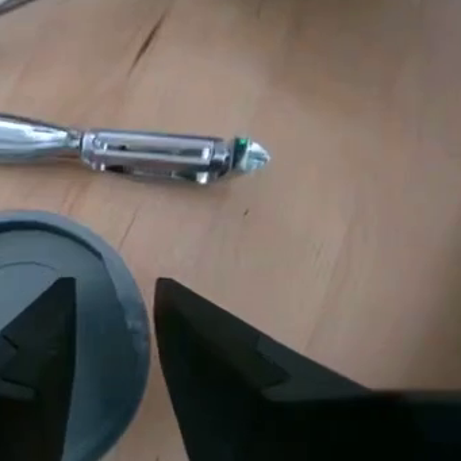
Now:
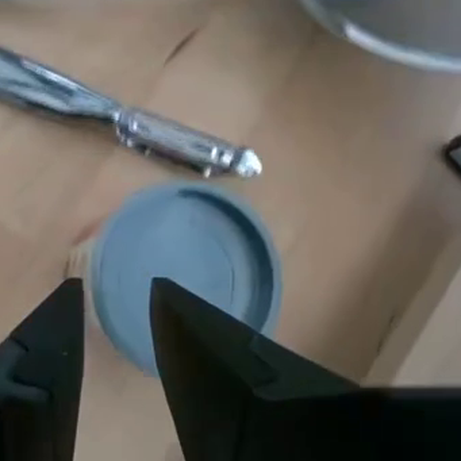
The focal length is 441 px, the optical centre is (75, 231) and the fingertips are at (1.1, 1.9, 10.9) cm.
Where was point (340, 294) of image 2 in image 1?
[436, 289]
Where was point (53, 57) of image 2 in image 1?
[3, 98]
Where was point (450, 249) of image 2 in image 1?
out of view
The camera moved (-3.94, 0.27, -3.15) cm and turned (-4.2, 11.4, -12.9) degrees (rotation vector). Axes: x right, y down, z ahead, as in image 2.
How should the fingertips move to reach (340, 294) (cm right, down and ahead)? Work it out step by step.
Match in image 1: (436, 289)
Lens distortion: small
With the camera's turn undone = (436, 289) rotated by (4.2, -11.4, 12.9) degrees = (291, 311)
Parallax in x = 291 − 340 = -49 px
Pixels from centre = 291 − 75 = 216 px
Depth = (focal length × move right − pixels from centre × move ahead) ÷ parallax = (441 × (-3.94) − 216 × (-3.15)) ÷ (-49) = (-1737.54 − (-680.4)) ÷ (-49) = -1057.14 ÷ (-49) = 21.6 cm
Right of the camera = (x − centre x) × depth ÷ focal length = (340 − 75) × 21.6 ÷ 441 = 13.0 cm
Down from the camera = (y − centre y) × depth ÷ focal length = (294 − 231) × 21.6 ÷ 441 = 3.1 cm
Offset = (right, down, depth) − fingertips = (13.0, 3.1, 21.6) − (1.1, 1.9, 10.9) = (11.9, 1.2, 10.7) cm
If I closed now, would that point be between the fingertips? no
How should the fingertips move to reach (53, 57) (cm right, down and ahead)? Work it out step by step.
Match in image 1: (3, 98)
Lens distortion: small
With the camera's turn undone = (3, 98) rotated by (4.2, -11.4, 12.9) degrees = (-55, 30)
Parallax in x = -55 − 53 = -108 px
Pixels from centre = -55 − 75 = -130 px
Depth = (focal length × move right − pixels from centre × move ahead) ÷ parallax = (441 × (-3.94) − (-130) × (-3.15)) ÷ (-108) = (-1737.54 − 409.5) ÷ (-108) = -2147.04 ÷ (-108) = 19.9 cm
Right of the camera = (x − centre x) × depth ÷ focal length = (53 − 75) × 19.9 ÷ 441 = -1.0 cm
Down from the camera = (y − centre y) × depth ÷ focal length = (57 − 231) × 19.9 ÷ 441 = -7.9 cm
Offset = (right, down, depth) − fingertips = (-1.0, -7.9, 19.9) − (1.1, 1.9, 10.9) = (-2.1, -9.8, 9.0) cm
If I closed now, would that point be between the fingertips? no
